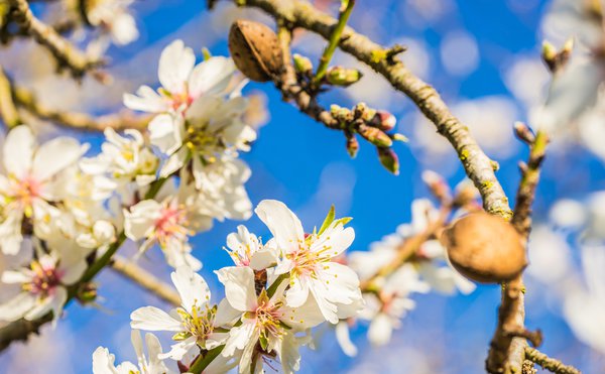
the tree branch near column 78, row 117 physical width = 0.8 cm
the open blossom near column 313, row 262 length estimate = 4.4 cm
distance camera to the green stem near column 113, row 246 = 35.4 cm
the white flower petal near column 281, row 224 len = 1.8 cm
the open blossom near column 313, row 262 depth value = 29.7 cm
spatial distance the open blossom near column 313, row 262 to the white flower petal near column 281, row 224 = 1.6 cm
